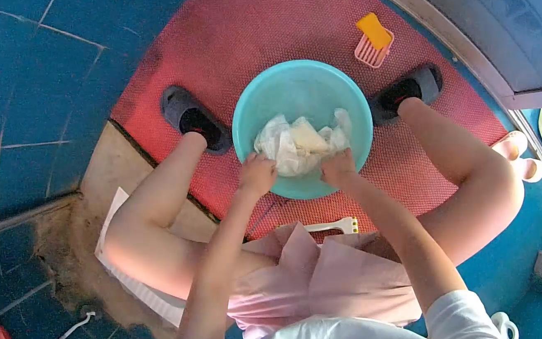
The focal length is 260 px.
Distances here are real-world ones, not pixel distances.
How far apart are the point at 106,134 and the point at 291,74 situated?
67.5 centimetres

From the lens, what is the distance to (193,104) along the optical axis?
71.8 centimetres

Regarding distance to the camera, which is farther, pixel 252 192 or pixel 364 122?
pixel 364 122

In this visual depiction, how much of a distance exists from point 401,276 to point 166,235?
43.5 cm

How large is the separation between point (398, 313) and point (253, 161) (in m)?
0.44

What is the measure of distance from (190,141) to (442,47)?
0.78 meters

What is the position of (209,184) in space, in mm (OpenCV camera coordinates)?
(-185, 46, 750)

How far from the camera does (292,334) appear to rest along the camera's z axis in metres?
0.24

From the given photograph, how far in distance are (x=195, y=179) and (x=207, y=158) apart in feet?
0.24

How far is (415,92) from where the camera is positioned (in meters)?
0.61

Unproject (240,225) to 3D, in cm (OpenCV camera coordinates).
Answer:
(-5.6, 10.1, 45.7)

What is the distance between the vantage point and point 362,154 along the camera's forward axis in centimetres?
58.4

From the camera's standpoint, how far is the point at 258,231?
0.77m

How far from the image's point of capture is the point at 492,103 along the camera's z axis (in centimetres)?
57.4

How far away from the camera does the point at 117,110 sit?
748 mm

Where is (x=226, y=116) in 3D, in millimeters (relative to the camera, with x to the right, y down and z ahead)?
(-129, -154, 721)

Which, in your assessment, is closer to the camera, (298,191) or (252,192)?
(252,192)

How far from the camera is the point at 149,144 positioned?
2.462 ft

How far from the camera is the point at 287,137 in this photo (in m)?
0.61

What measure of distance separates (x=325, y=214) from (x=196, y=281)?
1.564 feet
